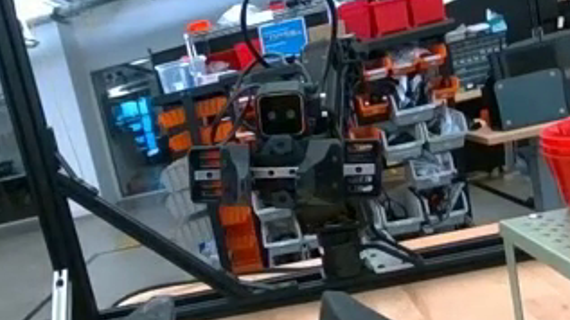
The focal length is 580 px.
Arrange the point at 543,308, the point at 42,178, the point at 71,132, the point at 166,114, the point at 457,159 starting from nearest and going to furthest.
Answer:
the point at 543,308, the point at 42,178, the point at 457,159, the point at 166,114, the point at 71,132

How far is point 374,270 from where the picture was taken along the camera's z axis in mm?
773

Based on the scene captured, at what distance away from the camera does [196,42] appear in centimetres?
359.3

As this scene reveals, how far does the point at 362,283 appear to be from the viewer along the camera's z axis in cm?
75.9

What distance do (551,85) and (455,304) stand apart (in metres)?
2.084

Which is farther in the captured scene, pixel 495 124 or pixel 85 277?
pixel 495 124

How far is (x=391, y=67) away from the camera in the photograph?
236.6 cm

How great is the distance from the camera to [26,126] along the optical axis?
27.88 inches

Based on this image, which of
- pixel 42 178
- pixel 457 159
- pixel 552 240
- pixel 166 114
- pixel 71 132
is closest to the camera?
pixel 552 240

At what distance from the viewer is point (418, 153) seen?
2.371m

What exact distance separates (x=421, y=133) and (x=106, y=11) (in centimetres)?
326.8

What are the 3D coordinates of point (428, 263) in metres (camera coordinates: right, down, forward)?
(0.177, 0.132, 0.769)

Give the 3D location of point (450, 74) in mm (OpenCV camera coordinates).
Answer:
(626, -324, 2470)

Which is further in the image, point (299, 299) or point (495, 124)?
point (495, 124)

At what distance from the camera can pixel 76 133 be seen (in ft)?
15.097

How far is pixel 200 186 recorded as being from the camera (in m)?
0.576

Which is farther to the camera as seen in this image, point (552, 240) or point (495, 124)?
point (495, 124)

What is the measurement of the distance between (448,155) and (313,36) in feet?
2.238

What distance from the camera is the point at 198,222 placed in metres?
3.038

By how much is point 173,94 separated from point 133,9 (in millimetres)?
2229

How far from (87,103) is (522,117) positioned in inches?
130.22

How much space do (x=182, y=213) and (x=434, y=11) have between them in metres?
1.479

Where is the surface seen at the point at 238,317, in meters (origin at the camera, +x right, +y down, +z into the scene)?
(-0.062, 0.206, 0.755)
